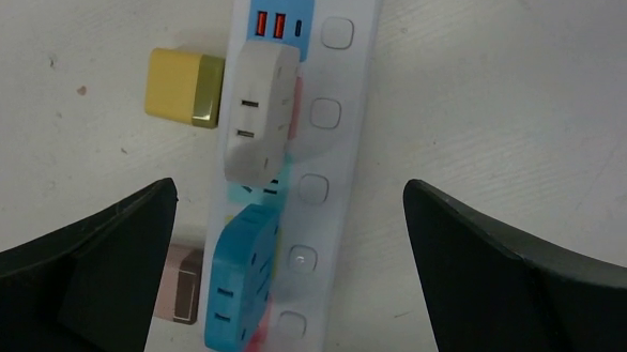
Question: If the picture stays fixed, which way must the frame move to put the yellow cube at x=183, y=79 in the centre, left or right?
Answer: left

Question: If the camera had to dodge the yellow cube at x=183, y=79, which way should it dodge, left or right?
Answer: right

